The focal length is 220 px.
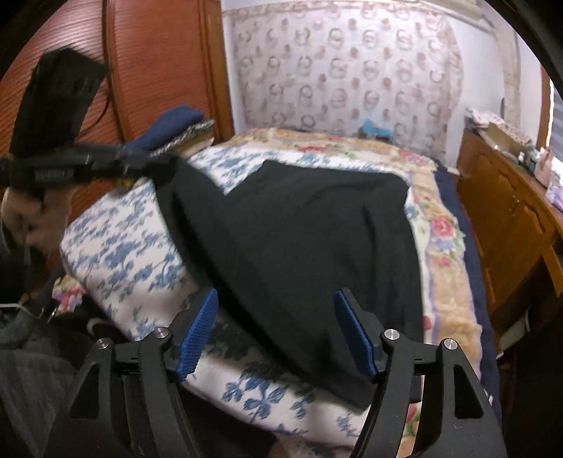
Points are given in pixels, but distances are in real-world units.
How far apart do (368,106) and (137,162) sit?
2095mm

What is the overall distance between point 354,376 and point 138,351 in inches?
5.30

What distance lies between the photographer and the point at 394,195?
276mm

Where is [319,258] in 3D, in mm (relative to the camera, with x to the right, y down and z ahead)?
(43, 24, 208)

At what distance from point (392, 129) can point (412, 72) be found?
617mm

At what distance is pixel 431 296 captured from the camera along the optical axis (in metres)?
0.435

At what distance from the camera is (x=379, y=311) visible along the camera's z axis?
154mm

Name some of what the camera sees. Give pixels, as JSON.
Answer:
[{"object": "wooden door", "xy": [158, 56]}]

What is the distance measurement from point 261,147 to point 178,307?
1.219 m

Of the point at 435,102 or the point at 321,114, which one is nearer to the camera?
the point at 435,102

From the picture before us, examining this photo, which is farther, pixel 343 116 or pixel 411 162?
pixel 343 116

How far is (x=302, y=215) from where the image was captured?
0.844ft

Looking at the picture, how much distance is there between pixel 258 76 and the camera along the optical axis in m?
1.822

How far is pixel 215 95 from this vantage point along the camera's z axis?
1.242 metres

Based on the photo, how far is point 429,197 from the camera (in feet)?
2.533

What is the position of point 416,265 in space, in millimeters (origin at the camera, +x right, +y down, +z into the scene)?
(155, 35, 202)

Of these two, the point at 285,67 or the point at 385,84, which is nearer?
the point at 385,84

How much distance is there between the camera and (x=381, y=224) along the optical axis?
23.3 cm
